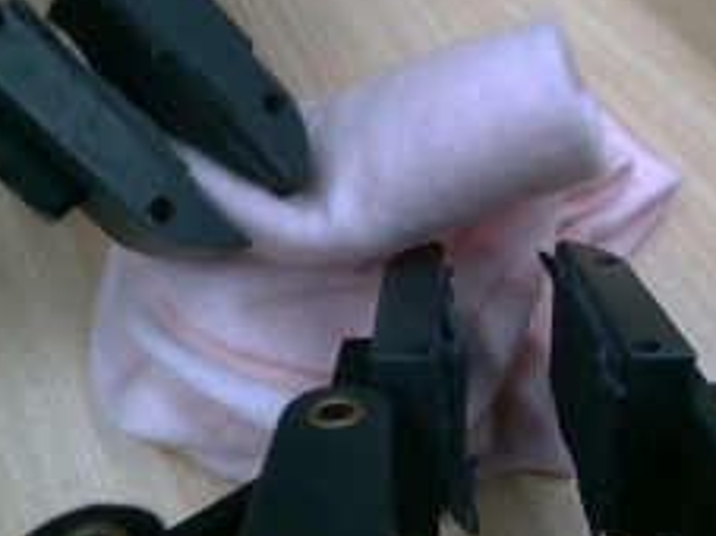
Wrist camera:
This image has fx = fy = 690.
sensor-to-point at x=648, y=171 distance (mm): 128
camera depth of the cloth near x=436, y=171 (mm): 78
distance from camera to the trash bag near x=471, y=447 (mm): Not in view.
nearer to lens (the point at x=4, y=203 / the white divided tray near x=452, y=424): Not visible.
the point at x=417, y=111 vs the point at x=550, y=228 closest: point at x=417, y=111
